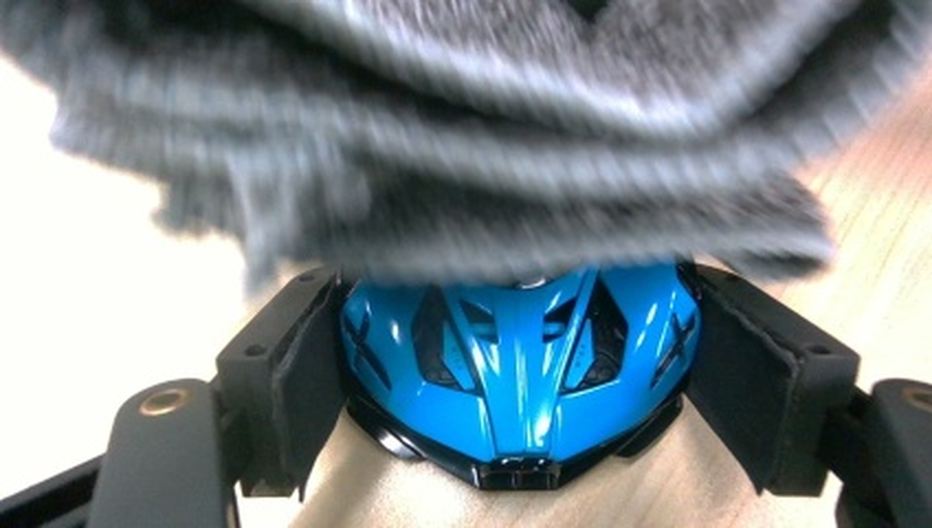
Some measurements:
1. The glossy blue toy car: how wide?
About 3.3 cm.
2. Give the true size of the glossy blue toy car along its longest axis.
close to 5.6 cm
3. Which has the lower depth value, the grey towel or the glossy blue toy car?
The nearer one is the grey towel.
